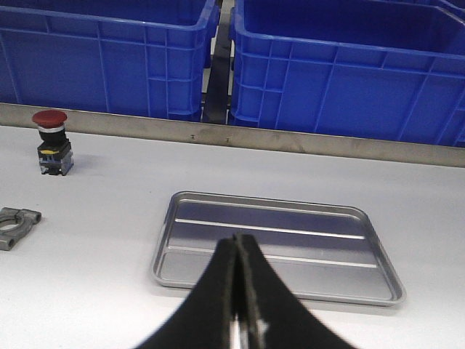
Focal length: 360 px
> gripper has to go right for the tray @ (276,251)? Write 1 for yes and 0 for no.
1
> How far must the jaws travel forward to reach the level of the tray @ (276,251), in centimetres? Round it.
Looks like 22 cm.
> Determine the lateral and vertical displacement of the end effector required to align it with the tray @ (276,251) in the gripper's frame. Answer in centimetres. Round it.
Go 4 cm to the right and 14 cm down.
